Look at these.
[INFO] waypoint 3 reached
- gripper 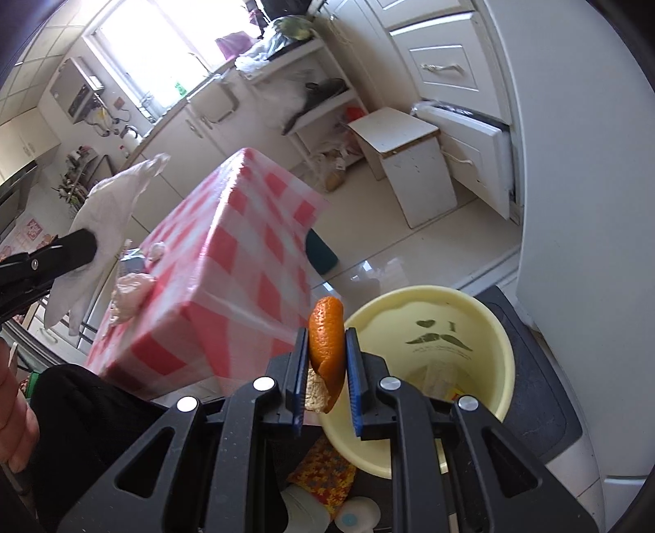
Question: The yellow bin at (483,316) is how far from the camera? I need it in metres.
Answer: 0.223 m

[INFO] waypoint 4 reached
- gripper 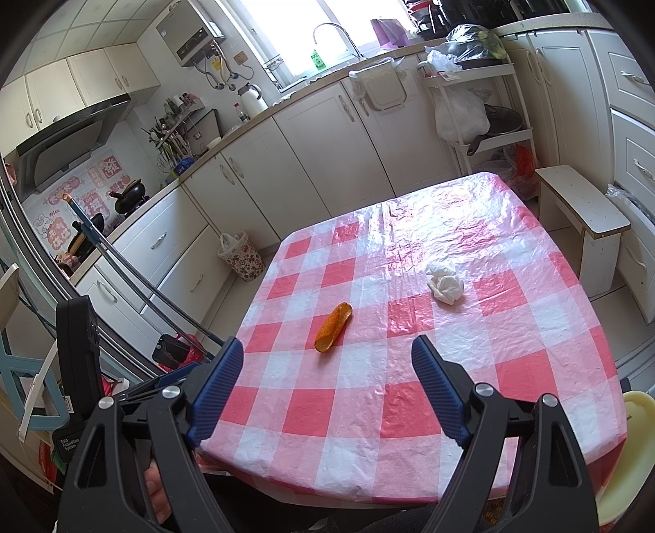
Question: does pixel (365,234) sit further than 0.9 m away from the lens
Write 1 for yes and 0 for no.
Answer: 0

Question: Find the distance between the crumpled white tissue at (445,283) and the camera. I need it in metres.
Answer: 0.261 m

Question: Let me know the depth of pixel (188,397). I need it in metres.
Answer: 0.071 m

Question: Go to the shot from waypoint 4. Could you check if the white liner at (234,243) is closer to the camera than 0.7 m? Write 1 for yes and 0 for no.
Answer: 0

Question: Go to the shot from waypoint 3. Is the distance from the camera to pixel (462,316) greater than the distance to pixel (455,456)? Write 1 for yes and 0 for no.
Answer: 1

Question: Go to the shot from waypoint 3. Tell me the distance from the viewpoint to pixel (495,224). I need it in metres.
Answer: 0.551 m

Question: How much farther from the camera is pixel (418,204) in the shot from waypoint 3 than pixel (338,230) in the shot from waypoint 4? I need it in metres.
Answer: 0.131 m

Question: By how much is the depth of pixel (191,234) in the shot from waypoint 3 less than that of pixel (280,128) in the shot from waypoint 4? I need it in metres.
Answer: 0.753 m

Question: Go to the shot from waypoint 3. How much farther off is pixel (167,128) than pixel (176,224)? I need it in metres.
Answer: 0.495 m

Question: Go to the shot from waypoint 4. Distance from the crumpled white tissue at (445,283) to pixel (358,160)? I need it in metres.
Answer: 1.019 m

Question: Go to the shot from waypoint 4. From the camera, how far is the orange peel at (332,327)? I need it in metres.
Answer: 0.302 m

